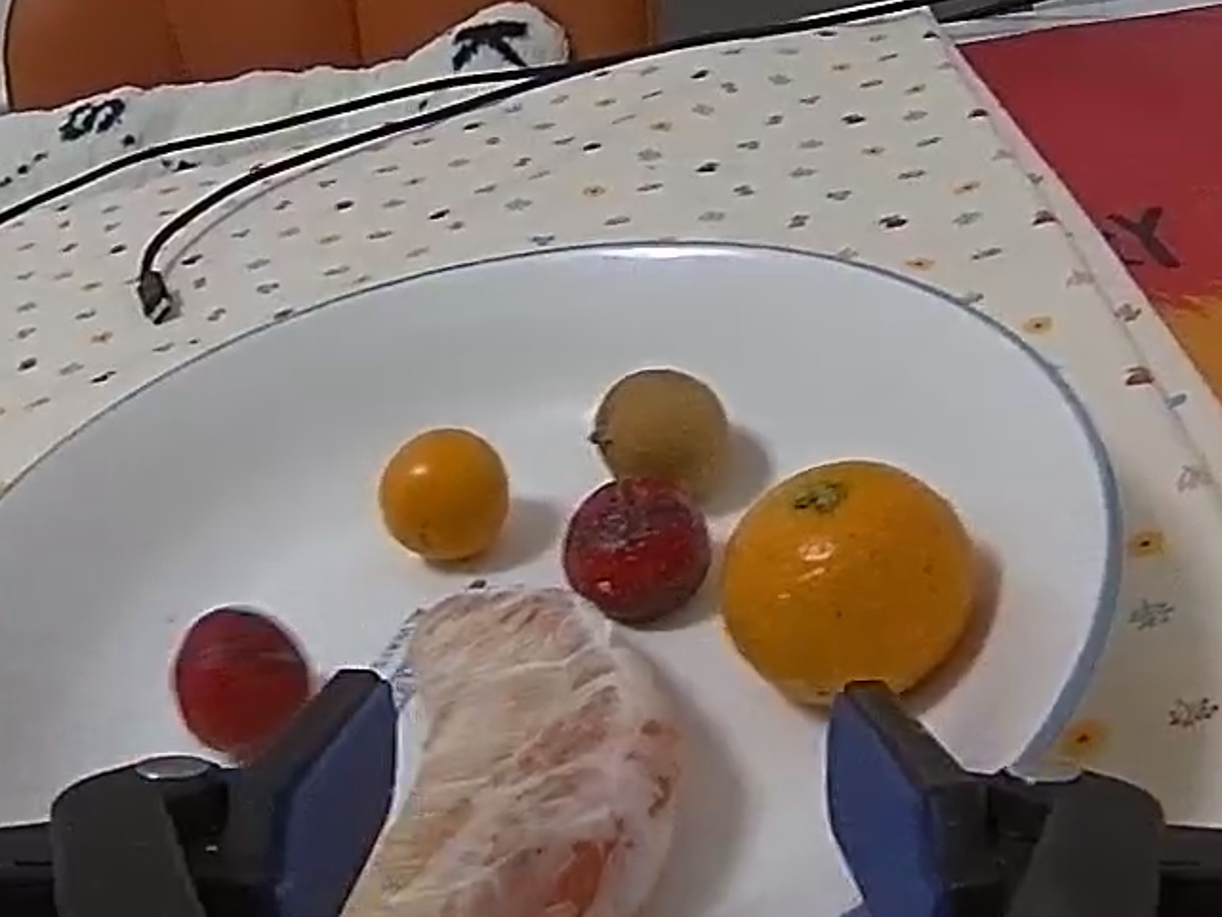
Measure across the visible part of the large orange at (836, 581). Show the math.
Real size ≈ 3.8 cm
Edge pixels: (723, 599), (974, 561)
Apparent size = √((974 − 723)² + (599 − 561)²) = 254 px
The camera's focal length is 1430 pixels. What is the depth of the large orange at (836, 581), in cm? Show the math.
Depth = focal length × real size / apparent size = 1430 × 3.8 / 254 = 21.4 cm
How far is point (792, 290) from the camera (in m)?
0.286
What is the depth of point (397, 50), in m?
0.914
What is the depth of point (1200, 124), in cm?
41.8
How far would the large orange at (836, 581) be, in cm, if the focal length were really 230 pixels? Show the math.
Depth = focal length × real size / apparent size = 230 × 3.8 / 254 = 3.4 cm
